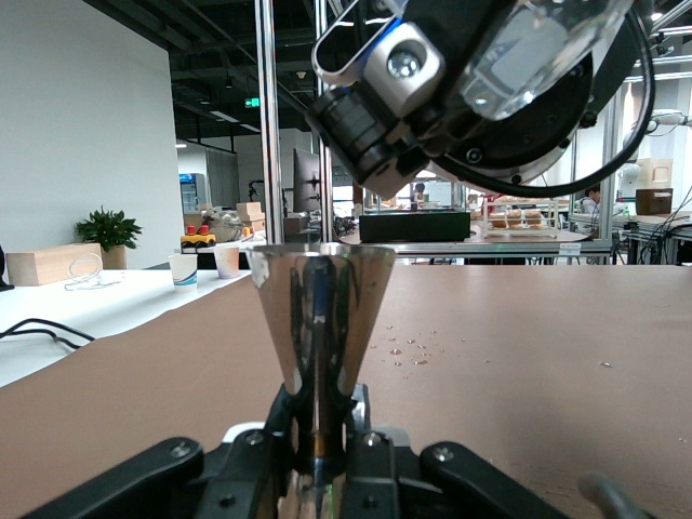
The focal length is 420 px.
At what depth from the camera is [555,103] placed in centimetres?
21.4

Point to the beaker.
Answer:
(546, 48)

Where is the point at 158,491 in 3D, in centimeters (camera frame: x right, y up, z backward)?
(-4.6, -5.5, -10.0)

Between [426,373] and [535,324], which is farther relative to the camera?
[535,324]

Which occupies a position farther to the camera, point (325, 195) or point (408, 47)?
point (325, 195)

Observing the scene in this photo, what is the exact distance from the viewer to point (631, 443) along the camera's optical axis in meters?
0.33

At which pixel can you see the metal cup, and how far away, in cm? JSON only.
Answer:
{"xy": [322, 313], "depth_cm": 10.8}

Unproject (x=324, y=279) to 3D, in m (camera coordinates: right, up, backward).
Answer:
(-0.006, -0.004, -0.106)

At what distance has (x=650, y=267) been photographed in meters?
1.07

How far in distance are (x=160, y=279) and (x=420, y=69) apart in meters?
1.12

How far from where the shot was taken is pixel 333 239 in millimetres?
1905

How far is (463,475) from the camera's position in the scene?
0.332 ft

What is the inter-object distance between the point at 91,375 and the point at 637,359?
2.138ft

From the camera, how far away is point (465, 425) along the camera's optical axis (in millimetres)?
365

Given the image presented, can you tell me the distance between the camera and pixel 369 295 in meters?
0.11

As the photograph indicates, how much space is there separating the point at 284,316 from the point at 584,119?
0.681ft

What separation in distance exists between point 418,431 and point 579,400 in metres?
0.17

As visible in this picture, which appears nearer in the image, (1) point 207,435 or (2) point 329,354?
(2) point 329,354

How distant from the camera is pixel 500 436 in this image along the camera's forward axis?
1.136 feet
